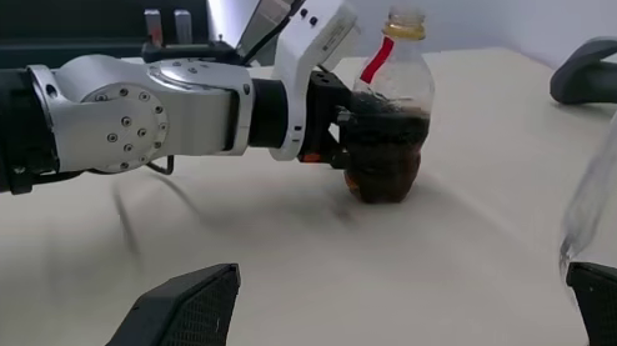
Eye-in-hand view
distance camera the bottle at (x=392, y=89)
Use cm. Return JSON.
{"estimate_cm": 37.2}
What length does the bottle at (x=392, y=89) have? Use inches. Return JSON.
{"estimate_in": 6.0}
